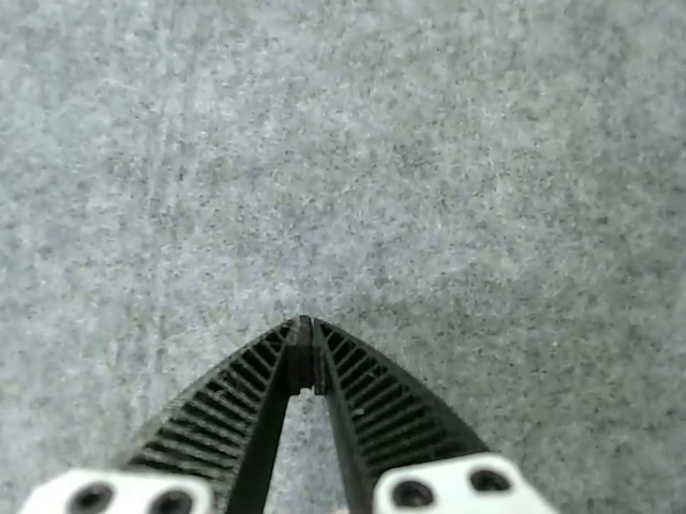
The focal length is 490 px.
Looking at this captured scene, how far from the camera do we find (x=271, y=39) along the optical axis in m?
0.120

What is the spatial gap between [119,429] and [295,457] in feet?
0.149

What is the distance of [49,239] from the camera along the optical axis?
0.128 metres

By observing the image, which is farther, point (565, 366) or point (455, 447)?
point (565, 366)

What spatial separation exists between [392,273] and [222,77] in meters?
0.064

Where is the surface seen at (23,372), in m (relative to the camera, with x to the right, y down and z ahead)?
(-0.080, 0.031, 0.127)

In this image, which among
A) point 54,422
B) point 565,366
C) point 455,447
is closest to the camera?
point 455,447

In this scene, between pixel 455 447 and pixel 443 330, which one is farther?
pixel 443 330

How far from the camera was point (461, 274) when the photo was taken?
11.0 centimetres

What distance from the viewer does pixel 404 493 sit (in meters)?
0.069

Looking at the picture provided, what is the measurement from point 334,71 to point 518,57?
0.042m

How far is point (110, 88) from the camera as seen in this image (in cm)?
12.7

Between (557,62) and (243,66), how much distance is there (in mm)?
73

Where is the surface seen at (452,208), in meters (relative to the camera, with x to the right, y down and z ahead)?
(0.028, -0.010, 0.111)

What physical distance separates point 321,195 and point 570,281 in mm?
58

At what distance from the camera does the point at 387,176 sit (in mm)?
114

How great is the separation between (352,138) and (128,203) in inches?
2.33

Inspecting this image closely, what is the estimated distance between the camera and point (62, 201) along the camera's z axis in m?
0.128

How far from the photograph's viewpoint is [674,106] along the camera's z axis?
4.11 inches

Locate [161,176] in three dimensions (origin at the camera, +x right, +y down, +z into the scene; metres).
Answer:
(-0.043, -0.019, 0.123)

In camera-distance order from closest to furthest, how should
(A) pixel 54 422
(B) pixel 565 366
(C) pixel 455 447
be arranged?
(C) pixel 455 447
(B) pixel 565 366
(A) pixel 54 422

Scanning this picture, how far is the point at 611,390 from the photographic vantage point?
0.337 feet
